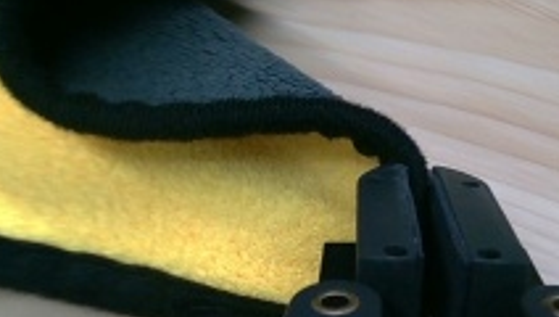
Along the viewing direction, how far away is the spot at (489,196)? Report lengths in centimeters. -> roughly 8.9 centimetres
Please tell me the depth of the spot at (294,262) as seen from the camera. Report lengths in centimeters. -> roughly 10.1 centimetres
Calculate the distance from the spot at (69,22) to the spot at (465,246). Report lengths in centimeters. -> roughly 10.0 centimetres
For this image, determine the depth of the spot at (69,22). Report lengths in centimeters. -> roughly 13.3 centimetres
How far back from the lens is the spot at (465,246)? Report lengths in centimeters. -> roughly 7.4 centimetres
